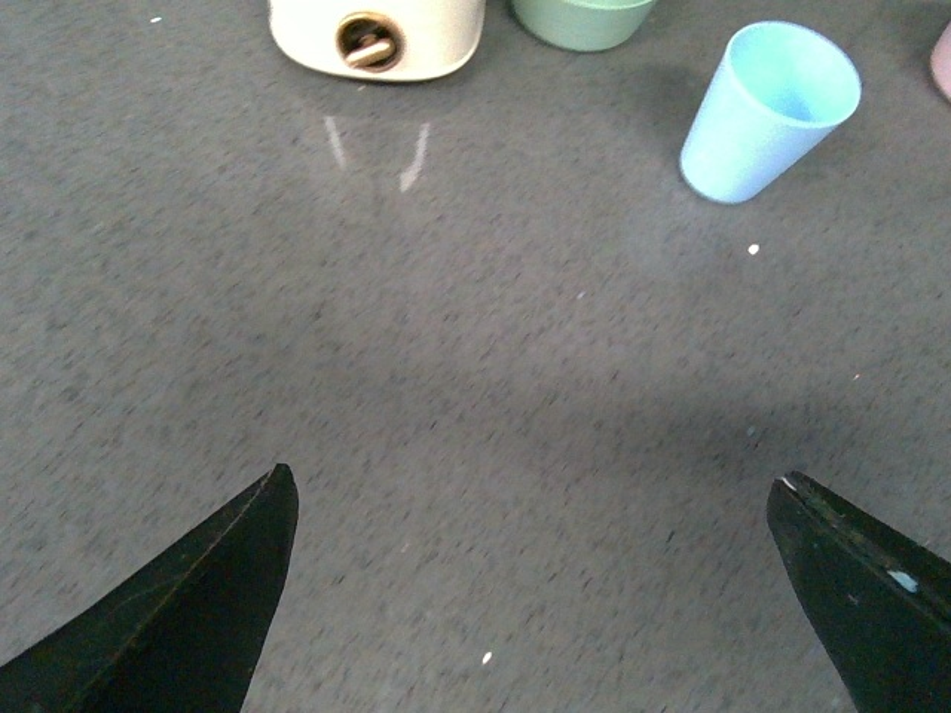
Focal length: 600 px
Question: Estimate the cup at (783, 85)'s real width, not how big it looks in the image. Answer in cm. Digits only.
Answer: 6.9

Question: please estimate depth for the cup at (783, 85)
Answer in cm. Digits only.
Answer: 34.7

